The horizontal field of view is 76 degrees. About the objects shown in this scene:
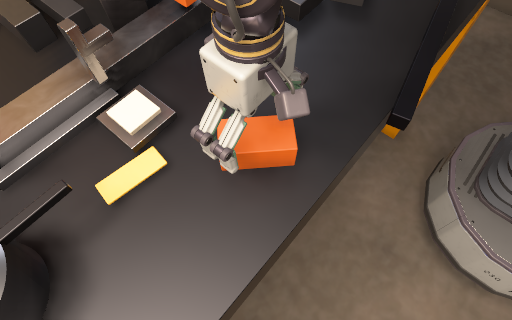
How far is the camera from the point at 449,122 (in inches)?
58.48

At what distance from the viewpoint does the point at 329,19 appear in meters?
0.645

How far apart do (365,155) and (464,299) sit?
626mm

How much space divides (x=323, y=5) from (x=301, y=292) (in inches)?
36.27

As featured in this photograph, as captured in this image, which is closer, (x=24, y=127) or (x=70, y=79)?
(x=24, y=127)

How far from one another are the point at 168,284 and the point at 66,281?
0.131 metres

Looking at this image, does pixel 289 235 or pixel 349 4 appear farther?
pixel 349 4

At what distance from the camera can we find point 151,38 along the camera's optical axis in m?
0.557

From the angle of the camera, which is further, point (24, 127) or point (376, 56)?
point (376, 56)

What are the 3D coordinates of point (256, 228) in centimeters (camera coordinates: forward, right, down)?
(44.8, 0.1, 9.4)

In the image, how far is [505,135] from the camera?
114.7 cm

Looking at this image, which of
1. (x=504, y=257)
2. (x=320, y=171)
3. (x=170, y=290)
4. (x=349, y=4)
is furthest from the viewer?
(x=504, y=257)

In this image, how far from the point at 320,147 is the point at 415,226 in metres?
0.952

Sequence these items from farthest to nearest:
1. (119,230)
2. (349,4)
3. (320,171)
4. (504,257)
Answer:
(504,257) > (349,4) > (320,171) > (119,230)

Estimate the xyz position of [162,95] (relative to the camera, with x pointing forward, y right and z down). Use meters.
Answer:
(0.560, -0.160, -0.110)

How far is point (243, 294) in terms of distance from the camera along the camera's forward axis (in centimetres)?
43.4

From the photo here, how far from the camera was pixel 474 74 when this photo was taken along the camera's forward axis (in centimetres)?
161.8

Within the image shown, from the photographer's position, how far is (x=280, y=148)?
0.449 m

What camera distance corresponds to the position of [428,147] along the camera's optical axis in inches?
56.10

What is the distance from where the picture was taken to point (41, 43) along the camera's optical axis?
60.8 centimetres

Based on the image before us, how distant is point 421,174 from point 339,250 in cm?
49.1

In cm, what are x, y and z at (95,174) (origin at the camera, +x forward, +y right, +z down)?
(49.0, -24.0, 2.2)

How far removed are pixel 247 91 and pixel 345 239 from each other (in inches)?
42.07
